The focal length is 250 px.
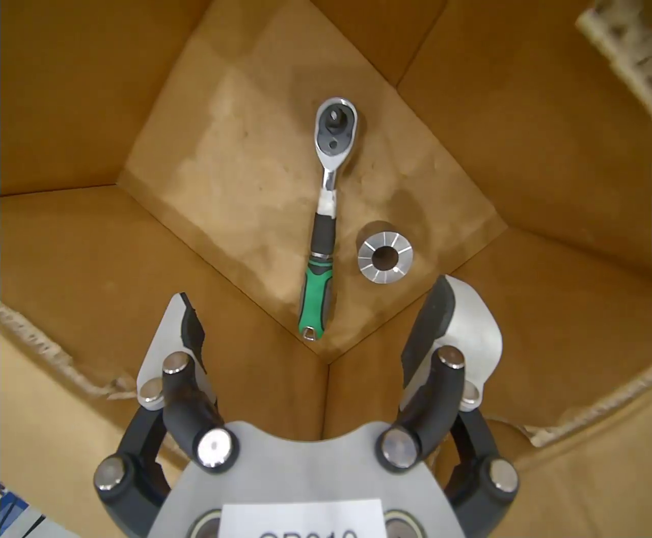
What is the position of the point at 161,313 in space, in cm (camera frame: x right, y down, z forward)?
(-11.5, 3.3, 17.7)

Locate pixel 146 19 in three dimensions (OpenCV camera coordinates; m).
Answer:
(-0.106, -0.154, 0.134)

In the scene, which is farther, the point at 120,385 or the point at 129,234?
the point at 129,234

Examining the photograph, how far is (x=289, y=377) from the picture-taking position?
22.7 centimetres

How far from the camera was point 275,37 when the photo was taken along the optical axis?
16.8 cm

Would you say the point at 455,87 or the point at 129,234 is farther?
the point at 129,234

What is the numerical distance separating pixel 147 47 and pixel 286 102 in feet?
0.32

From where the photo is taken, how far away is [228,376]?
0.18 meters

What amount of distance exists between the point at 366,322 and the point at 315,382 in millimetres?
79

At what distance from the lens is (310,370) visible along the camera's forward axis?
0.25m

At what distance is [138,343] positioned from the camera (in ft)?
0.50

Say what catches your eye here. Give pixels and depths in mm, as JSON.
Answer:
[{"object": "wrench", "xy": [326, 224], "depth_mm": 202}, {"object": "socket", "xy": [385, 258], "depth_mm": 209}]

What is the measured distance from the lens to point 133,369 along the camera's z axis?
0.460 feet

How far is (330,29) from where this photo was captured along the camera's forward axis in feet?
0.54

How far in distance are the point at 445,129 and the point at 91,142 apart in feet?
0.83

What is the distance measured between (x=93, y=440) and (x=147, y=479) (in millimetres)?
100

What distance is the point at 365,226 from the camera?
0.22m
